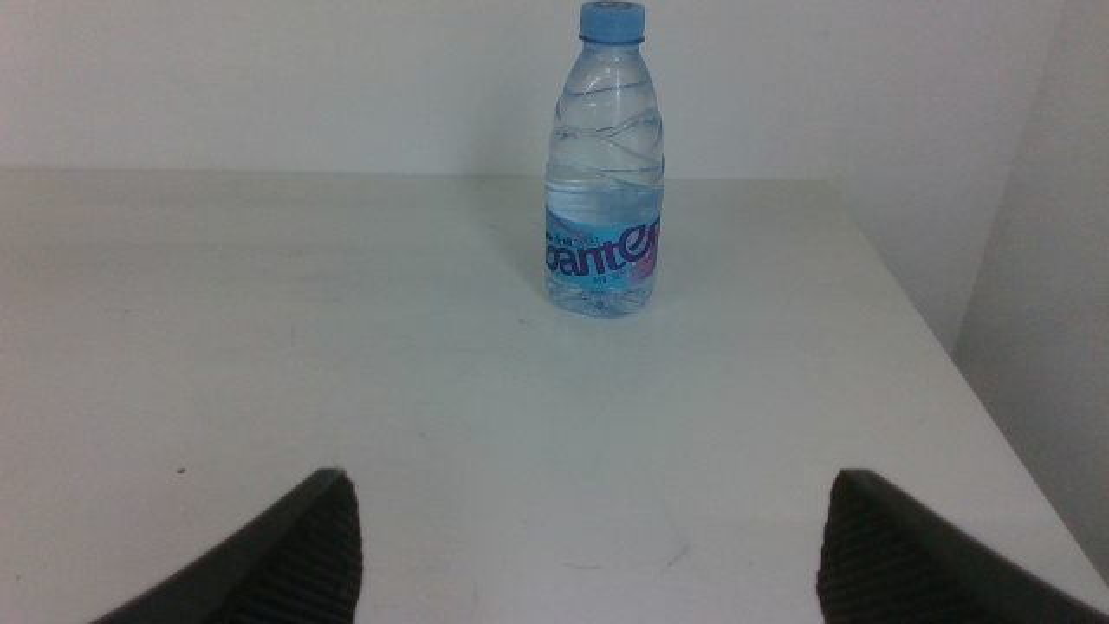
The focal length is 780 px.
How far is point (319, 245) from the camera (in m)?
0.540
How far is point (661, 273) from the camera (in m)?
0.510
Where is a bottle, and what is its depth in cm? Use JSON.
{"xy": [607, 163], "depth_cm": 40.8}
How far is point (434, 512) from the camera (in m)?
0.327
